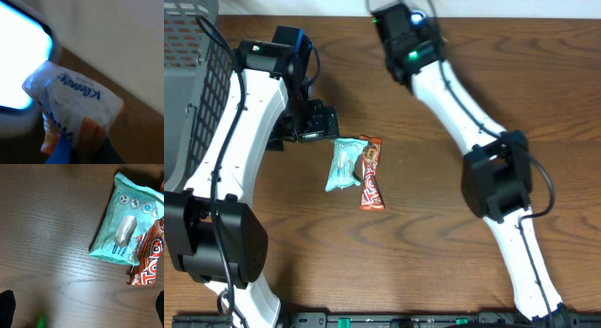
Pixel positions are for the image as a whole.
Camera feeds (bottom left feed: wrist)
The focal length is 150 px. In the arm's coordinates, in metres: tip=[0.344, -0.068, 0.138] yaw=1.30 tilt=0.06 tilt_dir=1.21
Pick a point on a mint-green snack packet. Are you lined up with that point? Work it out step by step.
Mint-green snack packet: at (130, 221)
Going straight down, the gripper lands at: (78, 225)
Offset right in the image: about 0.064 m
Offset up in the image: about 0.017 m
Image right, in the arm's axes = (cos(yaw), sin(yaw)) = (cos(1.30), sin(1.30)) = (0.267, 0.964)
Image up, in the arm's axes = (-sin(yaw), cos(yaw)) = (-0.964, 0.267)
Move = offset right * image right + offset up * image up = 0.064 * (0.267, 0.964) + 0.017 * (-0.964, 0.267) = (0.001, 0.066) m
Target = tip + move = (0.344, -0.068) + (0.001, 0.066) = (0.345, -0.002) m
Length of the move = sqrt(0.001^2 + 0.066^2) = 0.066 m
Lined up (within 0.02 m)? 0.066 >= 0.02, so no
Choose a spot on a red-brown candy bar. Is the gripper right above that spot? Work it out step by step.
Red-brown candy bar: at (157, 255)
Going straight down, the gripper lands at: (78, 225)
Offset right in the image: about 0.115 m
Offset up in the image: about -0.036 m
Image right, in the arm's axes = (cos(yaw), sin(yaw)) = (cos(1.30), sin(1.30)) = (0.267, 0.964)
Image up, in the arm's axes = (-sin(yaw), cos(yaw)) = (-0.964, 0.267)
Move = offset right * image right + offset up * image up = 0.115 * (0.267, 0.964) + (-0.036) * (-0.964, 0.267) = (0.065, 0.101) m
Target = tip + move = (0.344, -0.068) + (0.065, 0.101) = (0.409, 0.033) m
Length of the move = sqrt(0.065^2 + 0.101^2) = 0.120 m
Lined up (within 0.02 m)? 0.120 >= 0.02, so no
